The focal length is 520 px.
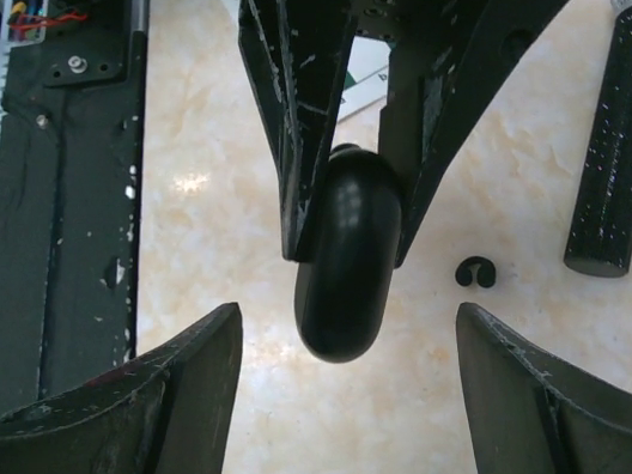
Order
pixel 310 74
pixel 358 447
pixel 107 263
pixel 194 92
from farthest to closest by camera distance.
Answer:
1. pixel 194 92
2. pixel 107 263
3. pixel 358 447
4. pixel 310 74

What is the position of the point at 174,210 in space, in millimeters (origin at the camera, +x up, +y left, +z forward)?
(20, 105, 397)

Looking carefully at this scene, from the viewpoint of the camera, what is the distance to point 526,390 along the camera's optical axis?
0.09m

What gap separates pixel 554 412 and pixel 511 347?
30mm

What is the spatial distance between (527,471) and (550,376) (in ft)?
0.06

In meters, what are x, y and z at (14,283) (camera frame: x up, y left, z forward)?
(-0.034, 0.219, 0.398)

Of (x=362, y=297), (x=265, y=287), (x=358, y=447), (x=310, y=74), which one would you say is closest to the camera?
(x=310, y=74)

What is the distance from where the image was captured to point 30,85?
0.45 metres

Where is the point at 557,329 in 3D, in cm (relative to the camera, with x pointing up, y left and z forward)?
(-6.0, -15.6, 32.1)

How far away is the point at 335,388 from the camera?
338mm

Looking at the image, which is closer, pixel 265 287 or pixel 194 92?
pixel 265 287

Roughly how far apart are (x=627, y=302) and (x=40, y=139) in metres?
0.45

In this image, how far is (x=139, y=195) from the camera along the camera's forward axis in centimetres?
40.6

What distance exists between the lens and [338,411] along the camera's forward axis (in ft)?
1.09

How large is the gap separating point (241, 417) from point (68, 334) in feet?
0.46

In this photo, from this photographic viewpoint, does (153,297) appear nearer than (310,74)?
No

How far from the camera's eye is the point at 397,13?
0.16 meters

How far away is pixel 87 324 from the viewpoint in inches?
15.01

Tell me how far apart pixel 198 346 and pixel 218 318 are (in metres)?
0.02

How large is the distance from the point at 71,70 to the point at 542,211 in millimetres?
385

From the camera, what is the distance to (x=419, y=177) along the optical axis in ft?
0.47

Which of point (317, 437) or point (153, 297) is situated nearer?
point (317, 437)

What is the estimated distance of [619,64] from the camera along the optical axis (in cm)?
33.0
